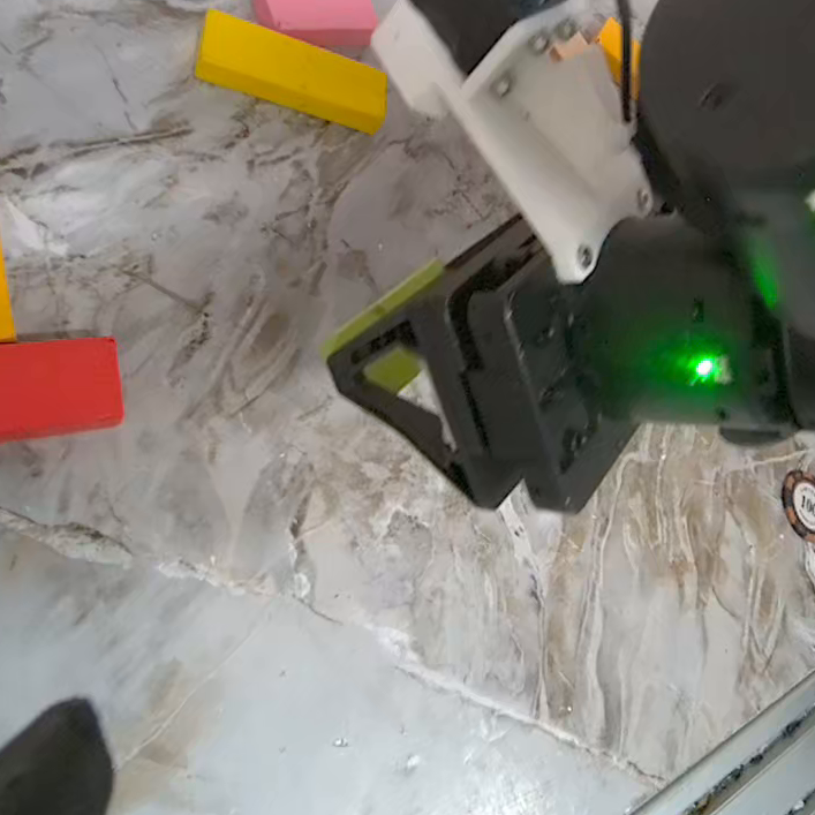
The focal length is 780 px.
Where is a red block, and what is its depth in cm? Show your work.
Position in the image: (5, 393)
Edges: (15, 343), (24, 439)
Size in pixels = √((24 − 15)² + (439 − 343)²) = 96 px
Physical size ≈ 3.2 cm
Depth = focal length × physical size / size in pixels = 780 × 3.2 / 96 = 26.0 cm
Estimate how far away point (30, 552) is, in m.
0.264
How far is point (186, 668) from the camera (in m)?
0.276
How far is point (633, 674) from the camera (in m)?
0.367
